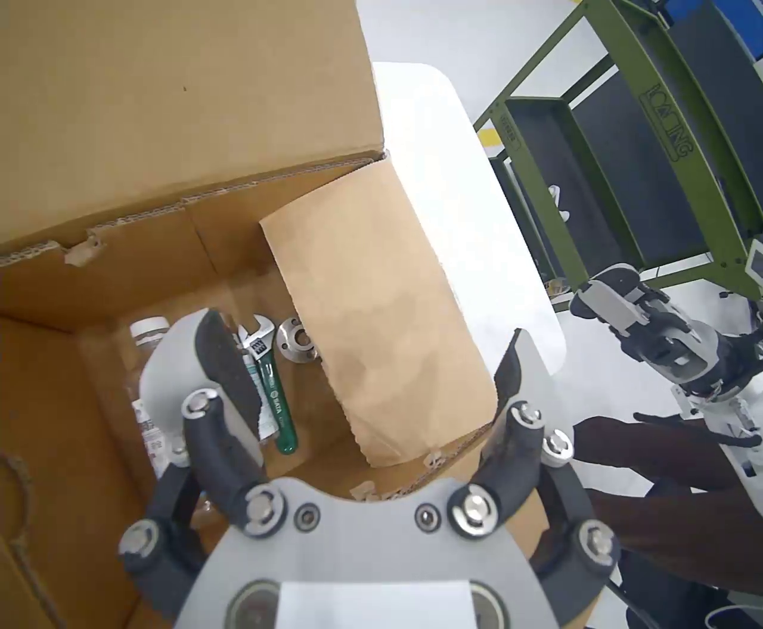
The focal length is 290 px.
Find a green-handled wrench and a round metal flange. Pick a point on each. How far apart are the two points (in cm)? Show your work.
Green-handled wrench: at (272, 388), depth ≈ 31.0 cm
Round metal flange: at (296, 339), depth ≈ 33.5 cm
Gap in the image plane ≈ 5.6 cm
Depth gap = 33.5 − 31.0 = 2.5 cm
Distance = √(gap in the image plane² + depth gap²) = √(5.6² + 2.5²) = 6.1 cm
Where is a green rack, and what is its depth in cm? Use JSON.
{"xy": [649, 178], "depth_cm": 94.3}
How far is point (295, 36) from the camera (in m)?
0.17
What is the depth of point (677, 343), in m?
0.21
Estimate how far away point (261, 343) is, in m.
0.32
